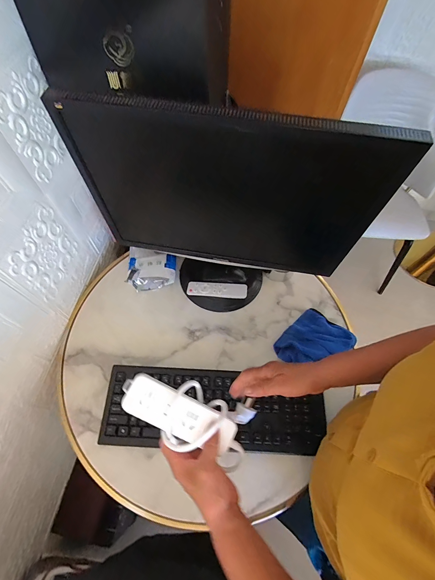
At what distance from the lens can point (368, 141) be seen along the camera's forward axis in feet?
1.118

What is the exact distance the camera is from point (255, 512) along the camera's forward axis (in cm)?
49.1

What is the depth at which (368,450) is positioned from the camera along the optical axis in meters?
0.285

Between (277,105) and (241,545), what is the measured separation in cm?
123.9

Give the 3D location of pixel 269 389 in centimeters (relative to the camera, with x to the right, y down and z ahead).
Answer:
(7.6, 14.6, 40.1)

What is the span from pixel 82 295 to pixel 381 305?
1625 mm

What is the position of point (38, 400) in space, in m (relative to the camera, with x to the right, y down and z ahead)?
(-0.399, 0.247, 0.609)

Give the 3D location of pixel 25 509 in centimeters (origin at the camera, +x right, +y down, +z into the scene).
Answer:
(-43.8, 50.1, 62.1)

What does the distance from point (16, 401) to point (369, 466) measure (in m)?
0.614

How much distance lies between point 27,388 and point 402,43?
1.772 metres

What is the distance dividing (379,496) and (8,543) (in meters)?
0.763

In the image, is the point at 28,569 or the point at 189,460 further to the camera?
the point at 28,569

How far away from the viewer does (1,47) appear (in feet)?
1.304

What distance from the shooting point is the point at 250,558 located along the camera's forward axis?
316 mm

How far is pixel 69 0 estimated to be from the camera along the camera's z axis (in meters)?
0.392

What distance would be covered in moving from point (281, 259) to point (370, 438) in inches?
15.51

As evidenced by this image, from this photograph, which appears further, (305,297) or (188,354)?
(305,297)

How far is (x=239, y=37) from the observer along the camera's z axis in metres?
0.855

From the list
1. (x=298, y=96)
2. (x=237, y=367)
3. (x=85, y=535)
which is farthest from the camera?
(x=298, y=96)

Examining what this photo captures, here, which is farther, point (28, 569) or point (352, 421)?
point (28, 569)

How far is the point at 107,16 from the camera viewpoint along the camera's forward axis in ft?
1.321

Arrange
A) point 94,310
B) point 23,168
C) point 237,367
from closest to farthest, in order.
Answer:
point 23,168 < point 237,367 < point 94,310

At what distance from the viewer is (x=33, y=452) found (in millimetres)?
613
